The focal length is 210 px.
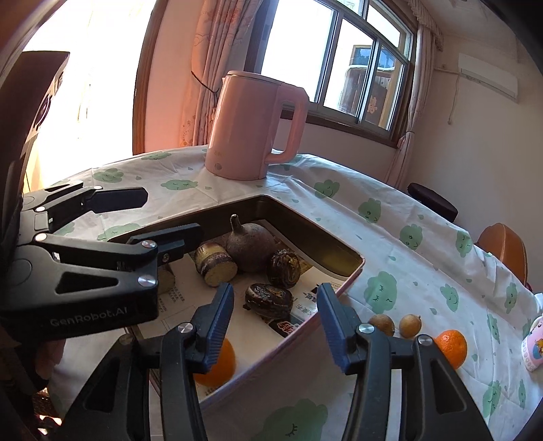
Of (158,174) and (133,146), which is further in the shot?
(133,146)

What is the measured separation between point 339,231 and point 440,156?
233.8 centimetres

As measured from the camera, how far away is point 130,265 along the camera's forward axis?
0.075m

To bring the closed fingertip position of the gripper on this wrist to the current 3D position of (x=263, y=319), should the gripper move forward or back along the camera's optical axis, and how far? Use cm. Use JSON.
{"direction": "forward", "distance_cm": 3.1}

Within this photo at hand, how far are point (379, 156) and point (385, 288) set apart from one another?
6.514 feet

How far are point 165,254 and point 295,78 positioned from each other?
55.97 inches

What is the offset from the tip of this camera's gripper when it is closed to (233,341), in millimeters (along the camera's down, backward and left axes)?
(46, -12, 32)

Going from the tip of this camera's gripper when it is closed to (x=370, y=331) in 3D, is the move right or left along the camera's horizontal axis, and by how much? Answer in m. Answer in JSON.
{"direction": "right", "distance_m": 0.038}

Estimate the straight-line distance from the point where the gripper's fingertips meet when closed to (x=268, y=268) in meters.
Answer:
0.054

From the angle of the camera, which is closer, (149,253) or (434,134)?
(149,253)

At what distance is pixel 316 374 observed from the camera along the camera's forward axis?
129mm

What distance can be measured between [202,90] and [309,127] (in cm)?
75.3

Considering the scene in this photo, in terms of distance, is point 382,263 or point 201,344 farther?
point 382,263

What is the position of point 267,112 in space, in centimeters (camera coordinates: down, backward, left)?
(-22.1, -33.3, 1.2)

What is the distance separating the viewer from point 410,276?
0.798ft

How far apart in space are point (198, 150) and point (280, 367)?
18.53 inches

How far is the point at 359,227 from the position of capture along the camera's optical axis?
32.1cm

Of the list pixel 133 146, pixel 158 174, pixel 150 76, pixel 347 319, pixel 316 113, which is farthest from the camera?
pixel 316 113

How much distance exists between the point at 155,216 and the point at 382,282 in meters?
0.305

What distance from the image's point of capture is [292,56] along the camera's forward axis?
953mm

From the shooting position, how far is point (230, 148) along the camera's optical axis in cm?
36.5

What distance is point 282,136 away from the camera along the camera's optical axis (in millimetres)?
1180

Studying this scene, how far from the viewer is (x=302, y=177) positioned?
0.412 m

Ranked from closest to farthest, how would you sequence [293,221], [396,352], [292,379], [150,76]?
[396,352] → [292,379] → [293,221] → [150,76]

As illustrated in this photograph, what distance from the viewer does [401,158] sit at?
1798 millimetres

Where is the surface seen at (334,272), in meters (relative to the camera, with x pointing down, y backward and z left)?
(0.043, -0.219, -0.066)

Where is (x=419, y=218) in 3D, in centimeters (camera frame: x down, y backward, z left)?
(-2.9, -31.7, -27.1)
